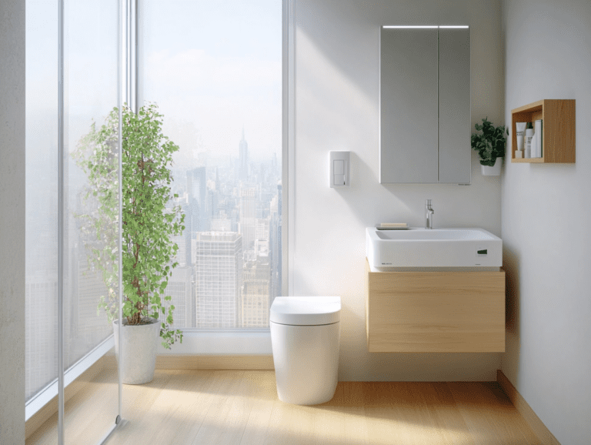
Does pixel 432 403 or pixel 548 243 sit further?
pixel 432 403

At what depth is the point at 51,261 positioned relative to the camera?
202cm

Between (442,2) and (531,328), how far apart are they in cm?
196

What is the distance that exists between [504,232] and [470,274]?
580 millimetres

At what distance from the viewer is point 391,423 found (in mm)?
2826

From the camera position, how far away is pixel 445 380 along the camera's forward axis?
3.46m

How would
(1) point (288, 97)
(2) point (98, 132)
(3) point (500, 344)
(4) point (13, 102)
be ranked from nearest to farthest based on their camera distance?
(4) point (13, 102) < (2) point (98, 132) < (3) point (500, 344) < (1) point (288, 97)

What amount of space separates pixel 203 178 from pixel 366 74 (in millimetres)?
1238

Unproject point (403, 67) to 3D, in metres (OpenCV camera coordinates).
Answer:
(0.65, -0.93, 3.39)

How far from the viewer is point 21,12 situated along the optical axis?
70.7 inches

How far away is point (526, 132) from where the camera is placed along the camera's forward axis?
105 inches

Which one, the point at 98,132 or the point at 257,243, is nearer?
the point at 98,132

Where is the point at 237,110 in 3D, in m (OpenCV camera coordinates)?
(-0.38, -0.73, 3.68)

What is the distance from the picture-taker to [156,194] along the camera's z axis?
3357 millimetres

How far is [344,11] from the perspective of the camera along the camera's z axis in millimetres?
3432

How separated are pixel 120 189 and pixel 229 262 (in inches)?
45.0

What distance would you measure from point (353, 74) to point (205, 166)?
3.69 feet

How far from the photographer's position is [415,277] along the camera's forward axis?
9.70 ft

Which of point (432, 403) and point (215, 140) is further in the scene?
point (215, 140)

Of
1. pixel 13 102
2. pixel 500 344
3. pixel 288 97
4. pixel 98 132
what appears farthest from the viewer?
pixel 288 97

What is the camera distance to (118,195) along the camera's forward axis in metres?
2.73

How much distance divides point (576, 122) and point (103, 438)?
2.45 metres

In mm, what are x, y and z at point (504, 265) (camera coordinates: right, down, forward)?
(1215, 248, 3285)
